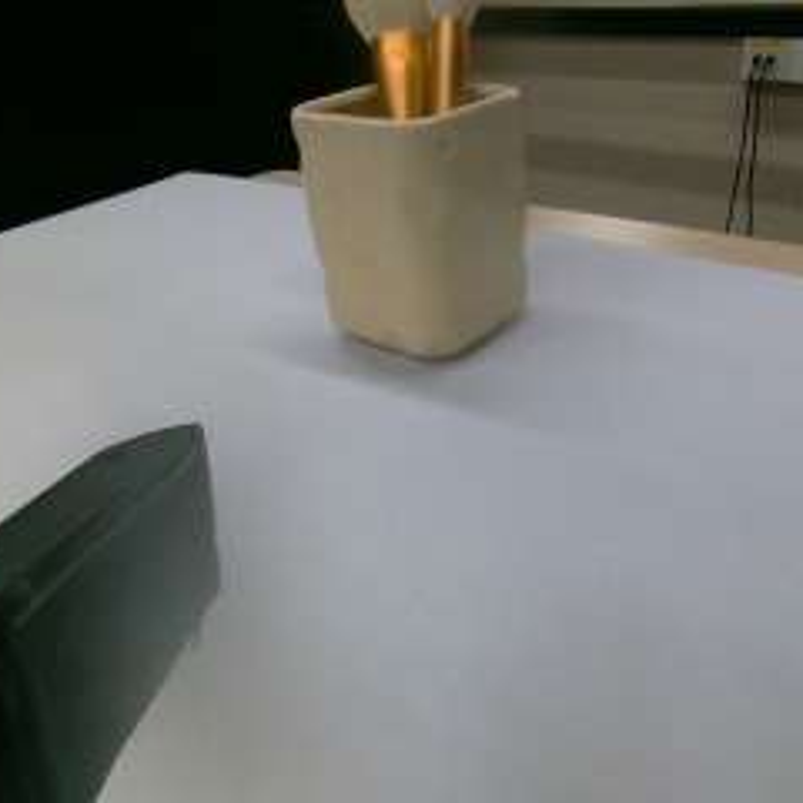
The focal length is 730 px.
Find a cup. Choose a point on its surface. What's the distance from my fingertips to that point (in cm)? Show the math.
Where the fingertips would meet: pixel (554, 442), depth ≈ 11.2 cm
Cup: pixel (413, 182), depth ≈ 28.7 cm
Forward = object depth − fingertip depth = 28.7 − 11.2 = 17.5 cm
Right of the fingertips ≈ -4.2 cm
Down from the fingertips ≈ -9.2 cm
Total distance = √(forward² + right² + down²) = √(17.5² + (-4.2)² + (-9.2)²) = 20.2 cm
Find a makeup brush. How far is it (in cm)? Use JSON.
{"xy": [403, 71], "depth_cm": 32.9}
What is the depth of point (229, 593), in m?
0.226
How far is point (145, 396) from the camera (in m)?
0.332
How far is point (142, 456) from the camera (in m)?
0.081
